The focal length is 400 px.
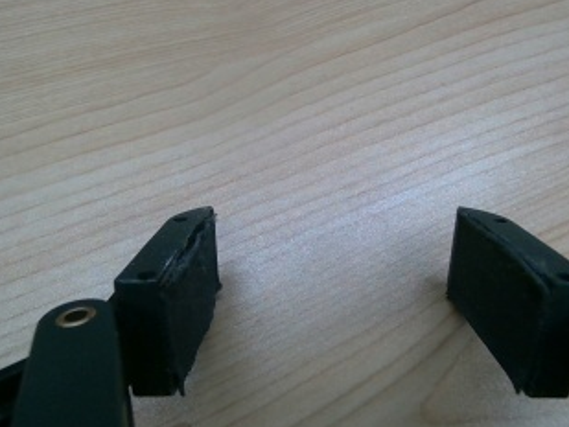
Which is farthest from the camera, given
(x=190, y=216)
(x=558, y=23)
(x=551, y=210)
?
(x=558, y=23)

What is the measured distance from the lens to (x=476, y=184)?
0.122 m

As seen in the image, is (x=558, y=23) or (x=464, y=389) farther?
(x=558, y=23)

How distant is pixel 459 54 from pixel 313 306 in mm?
114

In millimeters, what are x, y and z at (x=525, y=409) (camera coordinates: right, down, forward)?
(56, 46, 91)

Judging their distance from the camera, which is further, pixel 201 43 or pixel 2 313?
pixel 201 43

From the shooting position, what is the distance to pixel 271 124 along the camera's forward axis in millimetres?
136

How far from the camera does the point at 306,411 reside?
92 millimetres

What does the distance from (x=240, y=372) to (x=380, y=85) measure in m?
0.107

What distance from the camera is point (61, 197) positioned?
0.123 meters

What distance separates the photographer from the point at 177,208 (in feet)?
0.395

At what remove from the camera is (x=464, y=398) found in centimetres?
9.2

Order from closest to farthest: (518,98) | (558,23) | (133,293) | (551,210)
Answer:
(133,293), (551,210), (518,98), (558,23)

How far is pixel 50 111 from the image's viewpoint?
0.141 metres

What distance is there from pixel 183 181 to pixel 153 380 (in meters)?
0.068

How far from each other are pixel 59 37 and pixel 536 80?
185 millimetres

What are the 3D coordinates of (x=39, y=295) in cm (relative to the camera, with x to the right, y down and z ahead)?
(-6.6, 2.2, 10.8)

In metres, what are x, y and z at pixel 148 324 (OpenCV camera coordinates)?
(-0.023, 0.019, 0.068)

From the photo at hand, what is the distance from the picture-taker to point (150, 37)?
0.160 metres

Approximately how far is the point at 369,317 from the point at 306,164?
0.168 ft

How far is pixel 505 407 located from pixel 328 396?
4.1 centimetres

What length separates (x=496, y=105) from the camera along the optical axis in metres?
0.138

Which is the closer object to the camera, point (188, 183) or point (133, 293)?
point (133, 293)
